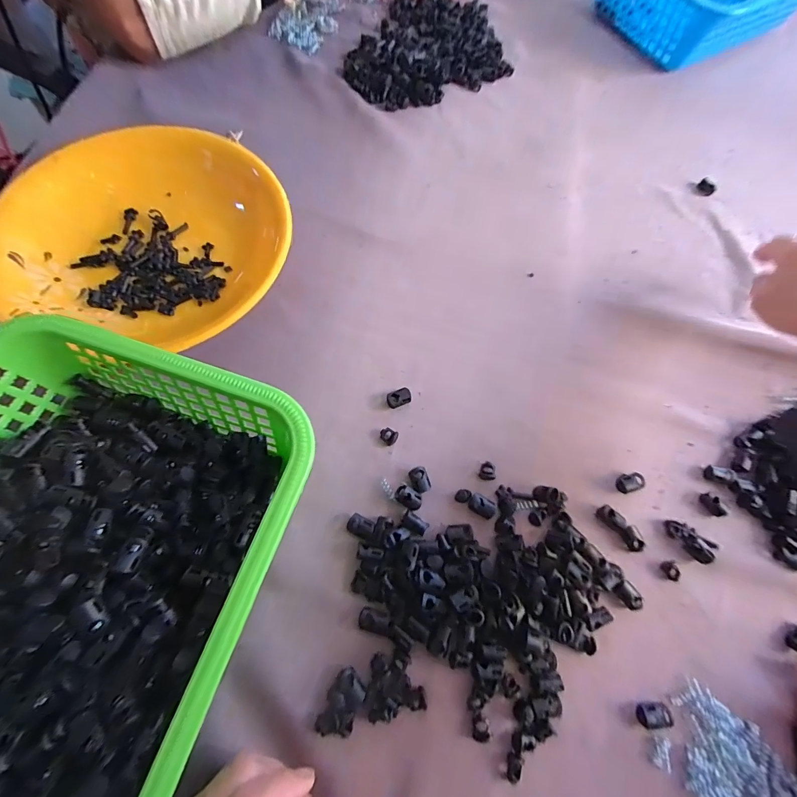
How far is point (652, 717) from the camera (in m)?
0.248
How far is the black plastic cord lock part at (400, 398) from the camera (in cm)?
31.6
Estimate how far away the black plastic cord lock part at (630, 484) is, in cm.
30.7
